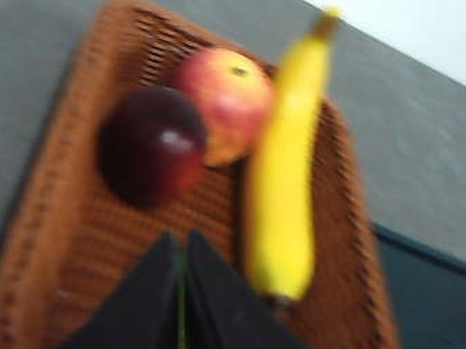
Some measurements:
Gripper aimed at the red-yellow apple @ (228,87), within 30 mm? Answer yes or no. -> No
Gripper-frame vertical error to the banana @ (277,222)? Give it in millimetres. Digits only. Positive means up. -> -118
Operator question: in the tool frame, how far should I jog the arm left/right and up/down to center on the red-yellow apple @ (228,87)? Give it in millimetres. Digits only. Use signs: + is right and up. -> (28, -56)
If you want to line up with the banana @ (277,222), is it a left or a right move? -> right
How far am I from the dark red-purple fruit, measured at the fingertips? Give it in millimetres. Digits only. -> 210
